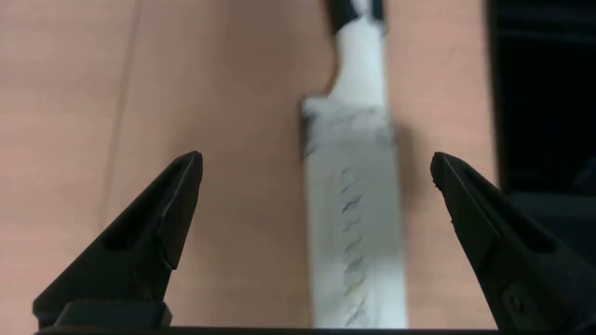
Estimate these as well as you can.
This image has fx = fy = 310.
which farther the spot at pixel 444,100 or the marbled blade @ 354,232 ... The spot at pixel 444,100
line length the marbled blade @ 354,232 to the spot at pixel 66,156 ... 6 inches
the spot at pixel 437,230 observed depth ... 6 inches
